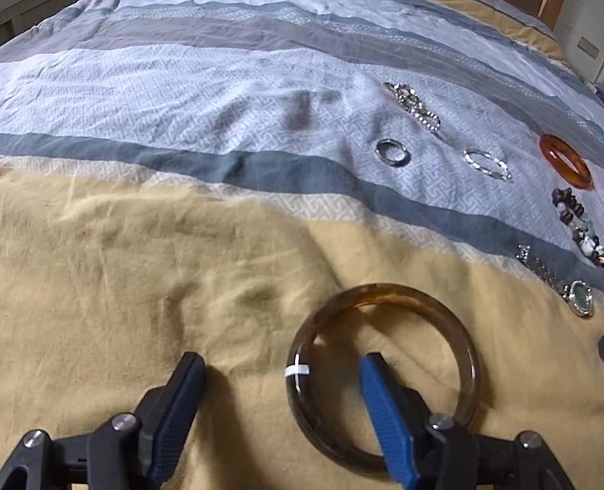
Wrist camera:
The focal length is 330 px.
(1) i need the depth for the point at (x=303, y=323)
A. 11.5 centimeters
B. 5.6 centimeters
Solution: A
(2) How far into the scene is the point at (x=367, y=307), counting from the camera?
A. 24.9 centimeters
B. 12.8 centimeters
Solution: B
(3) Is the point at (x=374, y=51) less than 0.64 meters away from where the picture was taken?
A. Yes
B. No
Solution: A
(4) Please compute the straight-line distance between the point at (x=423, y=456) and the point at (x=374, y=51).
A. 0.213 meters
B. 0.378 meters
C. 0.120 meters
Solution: B
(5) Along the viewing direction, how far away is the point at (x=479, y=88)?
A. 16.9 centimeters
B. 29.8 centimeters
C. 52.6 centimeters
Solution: B
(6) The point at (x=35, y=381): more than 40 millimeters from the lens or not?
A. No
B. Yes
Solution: B
